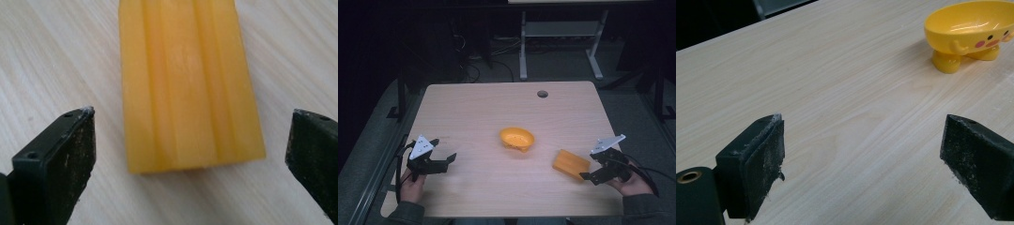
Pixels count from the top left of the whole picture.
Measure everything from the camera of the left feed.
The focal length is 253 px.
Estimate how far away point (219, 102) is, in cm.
13.4
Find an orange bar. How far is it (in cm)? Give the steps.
Position in the image: (186, 79)
Edges: (122, 84), (248, 71)
Apparent size = √((248 - 122)² + (84 - 71)²) = 127 px
Actual size ≈ 6.9 cm
Distance from the camera = focal length · actual size / apparent size = 253 · 6.9 / 127 = 13.7 cm
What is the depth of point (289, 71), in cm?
17.2
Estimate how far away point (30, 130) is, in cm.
16.0
